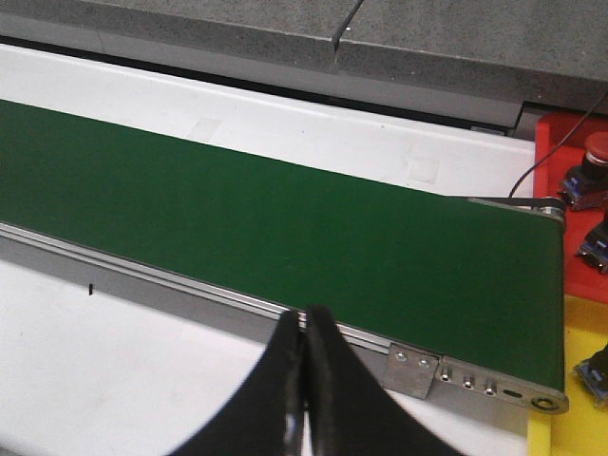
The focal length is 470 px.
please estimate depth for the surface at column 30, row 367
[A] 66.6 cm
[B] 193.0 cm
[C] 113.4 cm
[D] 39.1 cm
D
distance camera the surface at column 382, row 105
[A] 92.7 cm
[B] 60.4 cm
B
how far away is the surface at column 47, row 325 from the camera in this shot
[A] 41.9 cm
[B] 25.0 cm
A
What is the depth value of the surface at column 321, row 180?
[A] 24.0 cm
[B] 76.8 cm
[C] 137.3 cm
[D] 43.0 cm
D
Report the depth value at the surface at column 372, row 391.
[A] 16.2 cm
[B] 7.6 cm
B
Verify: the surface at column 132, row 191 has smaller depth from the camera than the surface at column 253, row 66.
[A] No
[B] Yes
B
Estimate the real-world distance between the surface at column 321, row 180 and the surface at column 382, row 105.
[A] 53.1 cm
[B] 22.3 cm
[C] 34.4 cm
B
